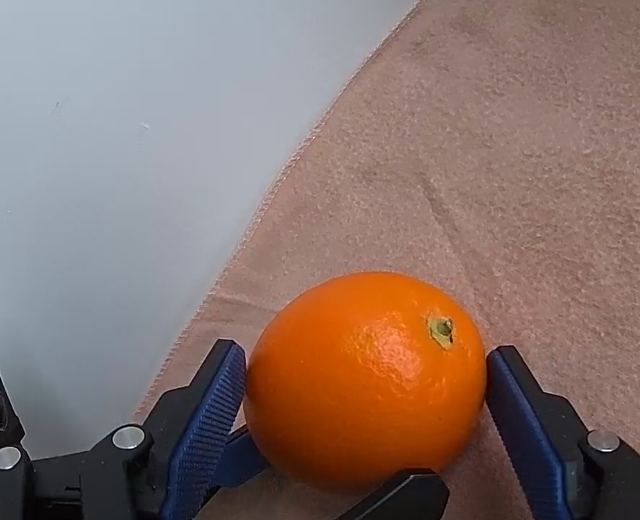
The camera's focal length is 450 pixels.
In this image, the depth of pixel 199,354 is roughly 218mm.
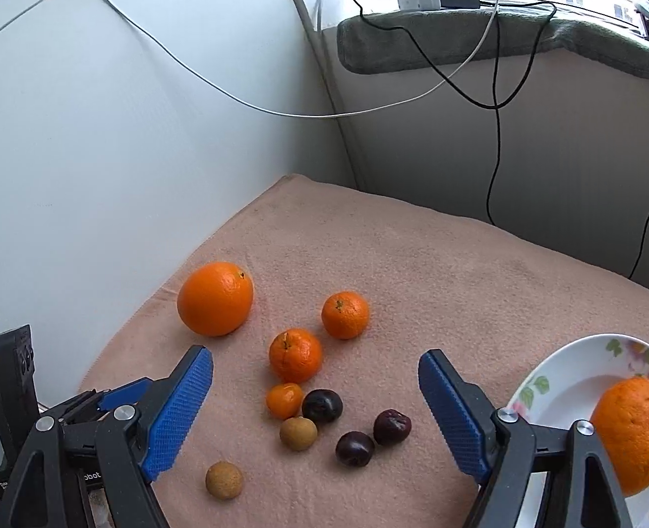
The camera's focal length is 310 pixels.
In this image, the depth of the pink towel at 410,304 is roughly 239mm.
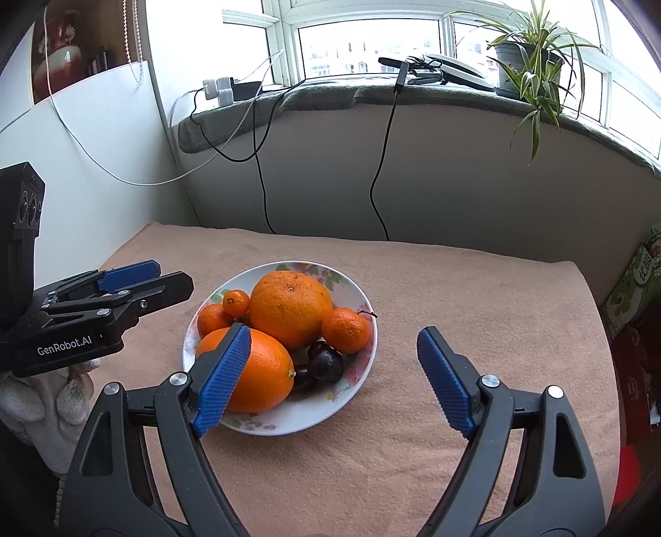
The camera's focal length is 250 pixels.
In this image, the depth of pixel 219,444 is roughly 155mm.
